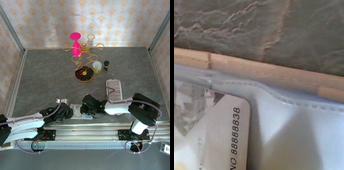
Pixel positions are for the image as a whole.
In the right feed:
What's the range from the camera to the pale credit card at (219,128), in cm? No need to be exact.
about 9 cm
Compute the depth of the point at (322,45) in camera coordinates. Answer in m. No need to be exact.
about 0.07 m
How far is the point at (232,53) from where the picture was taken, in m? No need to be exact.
about 0.09 m
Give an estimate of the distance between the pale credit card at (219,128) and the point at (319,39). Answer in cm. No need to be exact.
about 5 cm
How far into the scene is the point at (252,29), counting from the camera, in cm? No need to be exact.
about 9 cm
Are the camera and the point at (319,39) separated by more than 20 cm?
nope
